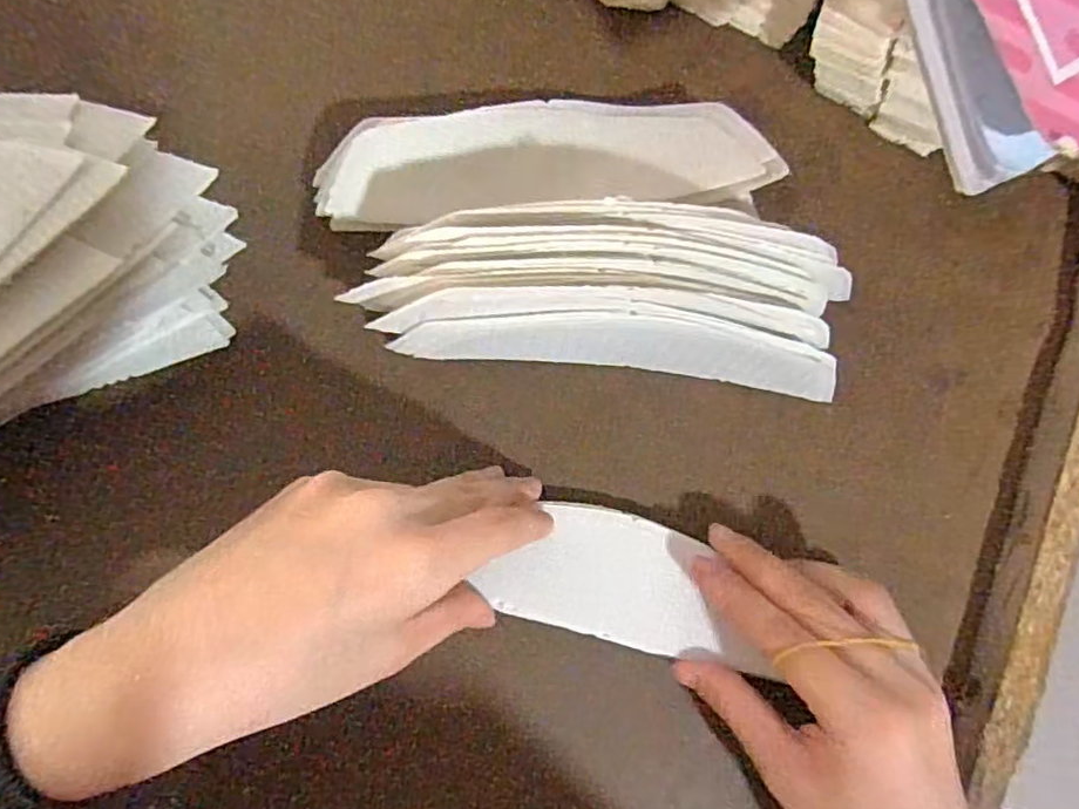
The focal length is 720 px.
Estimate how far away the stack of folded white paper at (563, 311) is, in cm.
29.1
